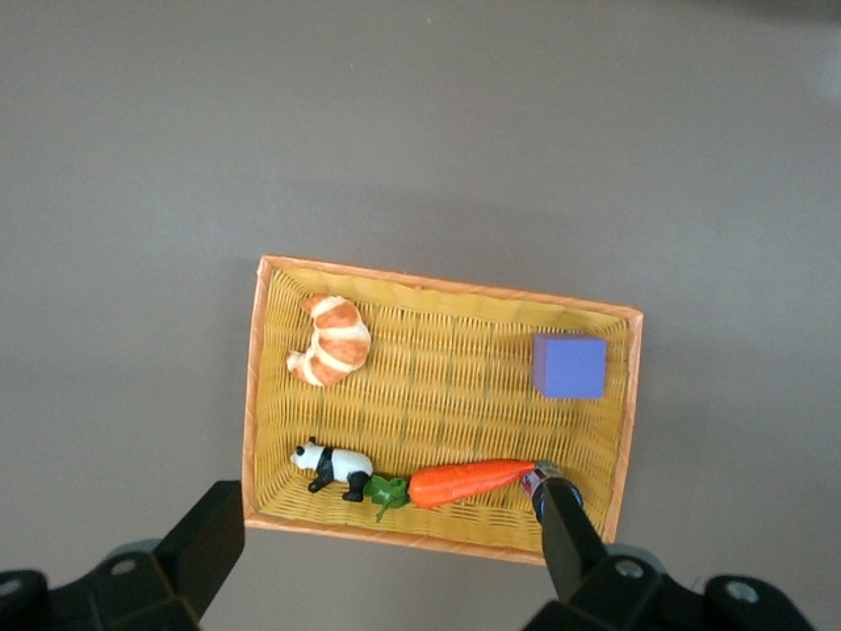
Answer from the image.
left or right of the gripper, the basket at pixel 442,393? Right.
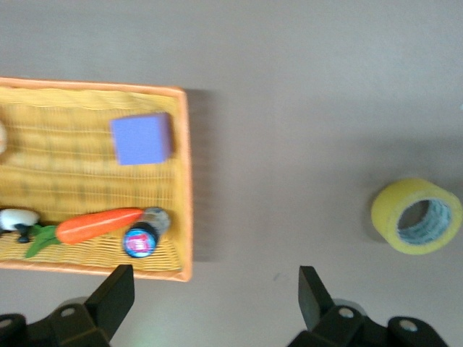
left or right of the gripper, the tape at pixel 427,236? Right.
